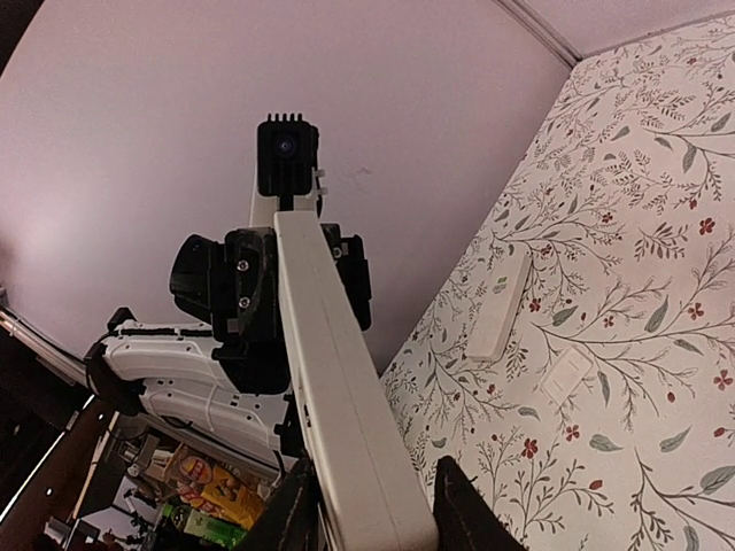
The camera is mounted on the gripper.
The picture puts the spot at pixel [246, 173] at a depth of 58.9 centimeters.
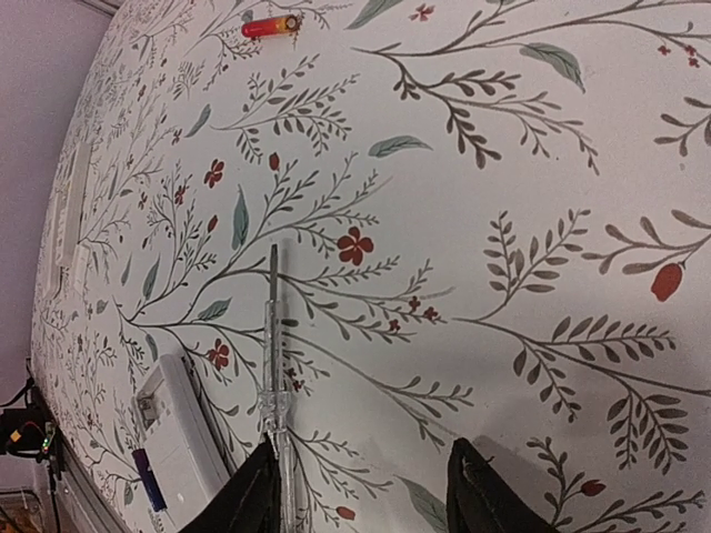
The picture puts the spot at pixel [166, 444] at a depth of 16.0 centimeters.
